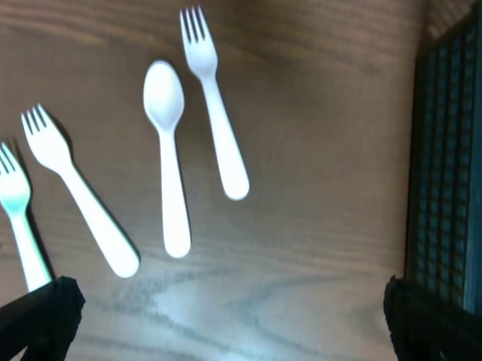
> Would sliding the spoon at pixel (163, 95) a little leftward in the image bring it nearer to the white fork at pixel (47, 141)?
yes
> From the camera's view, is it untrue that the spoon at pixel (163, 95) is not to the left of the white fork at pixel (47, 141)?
no
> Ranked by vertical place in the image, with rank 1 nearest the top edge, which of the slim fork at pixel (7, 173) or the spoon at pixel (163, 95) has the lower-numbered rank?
the spoon
